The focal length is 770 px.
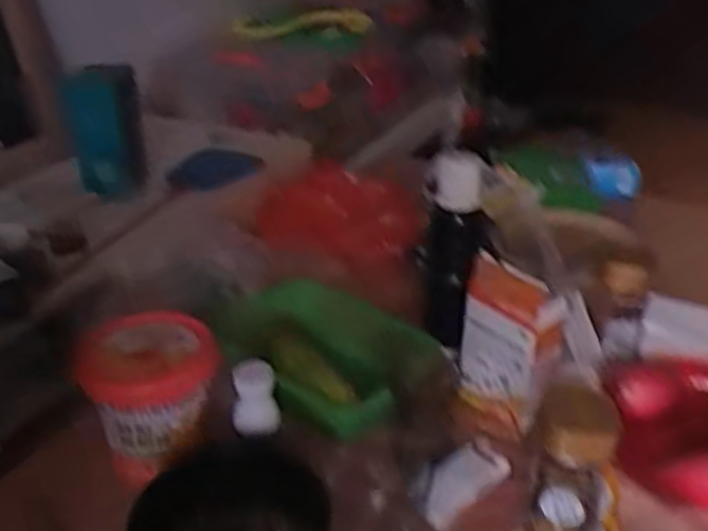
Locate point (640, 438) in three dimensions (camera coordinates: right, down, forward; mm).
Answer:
(300, 181, 806)

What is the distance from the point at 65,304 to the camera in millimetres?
908

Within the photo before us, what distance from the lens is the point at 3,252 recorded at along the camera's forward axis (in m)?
0.939

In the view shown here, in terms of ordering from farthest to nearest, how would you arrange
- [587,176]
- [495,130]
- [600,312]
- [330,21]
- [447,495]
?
[495,130]
[330,21]
[587,176]
[600,312]
[447,495]

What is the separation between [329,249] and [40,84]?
57.5cm

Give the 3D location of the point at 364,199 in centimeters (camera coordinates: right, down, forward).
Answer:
(1.5, -9.5, 110.6)

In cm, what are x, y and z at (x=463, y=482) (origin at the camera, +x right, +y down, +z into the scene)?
(10.8, 21.6, 75.9)

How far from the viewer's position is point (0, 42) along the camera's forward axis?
1197mm

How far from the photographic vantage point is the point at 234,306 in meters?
0.963

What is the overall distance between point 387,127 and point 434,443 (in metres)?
0.979

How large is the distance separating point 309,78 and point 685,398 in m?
0.916

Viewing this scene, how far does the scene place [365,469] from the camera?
2.539 feet

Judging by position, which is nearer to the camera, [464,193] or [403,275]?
[464,193]

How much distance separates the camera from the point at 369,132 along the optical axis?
5.451 feet

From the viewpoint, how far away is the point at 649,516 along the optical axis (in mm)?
734

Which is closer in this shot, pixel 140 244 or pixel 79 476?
pixel 79 476

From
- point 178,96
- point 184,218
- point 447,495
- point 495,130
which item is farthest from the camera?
point 495,130

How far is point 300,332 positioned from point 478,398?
9.02 inches

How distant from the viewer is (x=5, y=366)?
870mm

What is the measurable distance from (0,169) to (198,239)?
321 mm

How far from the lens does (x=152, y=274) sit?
1.018m

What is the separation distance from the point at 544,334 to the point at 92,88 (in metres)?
0.689
